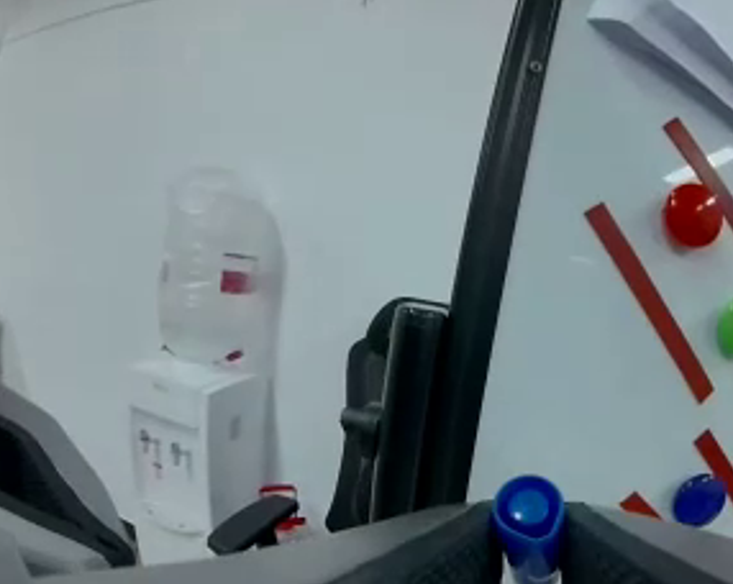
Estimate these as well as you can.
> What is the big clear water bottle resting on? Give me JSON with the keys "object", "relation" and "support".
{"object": "clear water bottle", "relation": "on", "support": "white water dispenser"}
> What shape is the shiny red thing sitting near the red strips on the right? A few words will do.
Round, like a button
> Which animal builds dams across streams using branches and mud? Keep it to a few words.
The beaver
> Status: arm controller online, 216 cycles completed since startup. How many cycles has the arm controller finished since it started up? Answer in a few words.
216 cycles
> Nearer to camera: the spot at 290,265, or the blue cap at 529,513?
the blue cap at 529,513
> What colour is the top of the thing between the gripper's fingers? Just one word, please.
Blue
